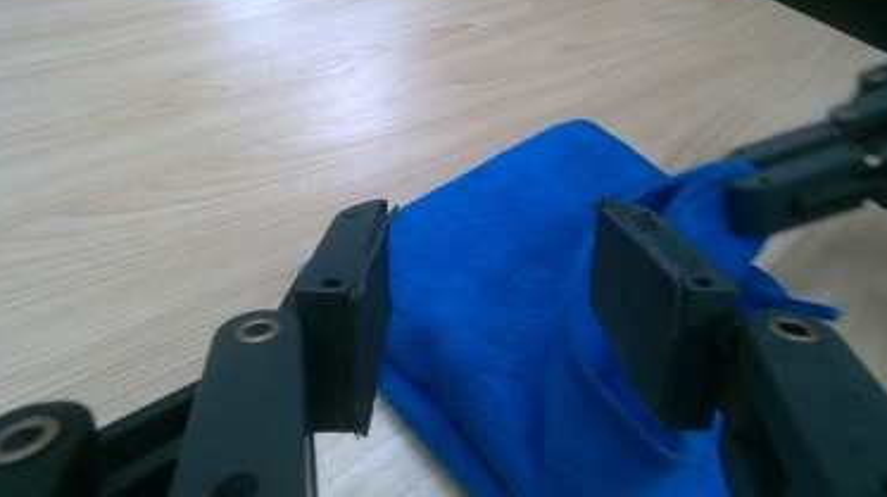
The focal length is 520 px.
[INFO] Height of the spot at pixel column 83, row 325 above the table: 0.0 cm.
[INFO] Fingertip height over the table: 7.7 cm.
